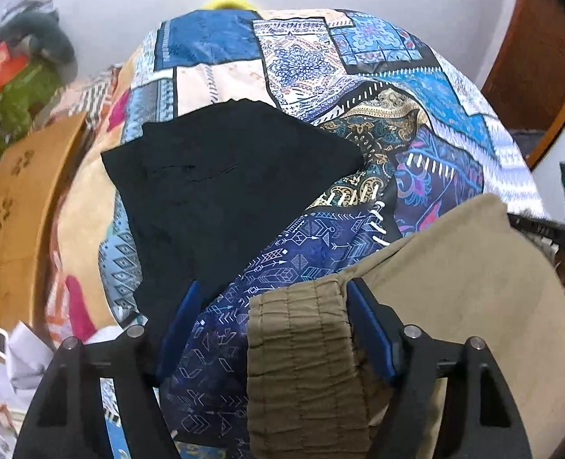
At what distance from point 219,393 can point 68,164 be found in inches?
17.77

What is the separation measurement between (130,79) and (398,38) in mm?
570

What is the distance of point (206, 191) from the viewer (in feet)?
0.826

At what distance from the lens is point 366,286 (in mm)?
101

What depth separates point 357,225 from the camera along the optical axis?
0.184m

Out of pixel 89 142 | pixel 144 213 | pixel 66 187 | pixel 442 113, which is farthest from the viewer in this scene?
pixel 89 142

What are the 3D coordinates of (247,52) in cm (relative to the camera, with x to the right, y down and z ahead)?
(-6.3, -33.0, 36.8)

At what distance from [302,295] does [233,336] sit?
0.223 feet

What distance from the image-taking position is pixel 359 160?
0.226 meters

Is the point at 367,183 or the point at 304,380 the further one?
the point at 367,183

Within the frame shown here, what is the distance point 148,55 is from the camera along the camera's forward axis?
0.339m

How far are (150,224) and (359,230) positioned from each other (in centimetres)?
19.8

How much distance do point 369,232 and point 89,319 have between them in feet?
0.820

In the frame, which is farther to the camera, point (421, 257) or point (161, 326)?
point (421, 257)

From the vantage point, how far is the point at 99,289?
0.172 meters

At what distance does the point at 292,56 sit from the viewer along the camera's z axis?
1.264 ft

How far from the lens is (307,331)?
0.311ft

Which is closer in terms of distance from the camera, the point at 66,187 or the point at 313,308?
the point at 313,308

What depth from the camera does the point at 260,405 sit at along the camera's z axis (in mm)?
81

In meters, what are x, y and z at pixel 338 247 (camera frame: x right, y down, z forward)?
(0.041, 0.013, 0.176)

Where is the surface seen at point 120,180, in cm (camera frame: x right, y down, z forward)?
(-19.8, -5.8, 25.0)

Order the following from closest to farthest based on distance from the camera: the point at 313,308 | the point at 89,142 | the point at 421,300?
the point at 313,308
the point at 421,300
the point at 89,142

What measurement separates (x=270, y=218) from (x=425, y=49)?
0.545 metres
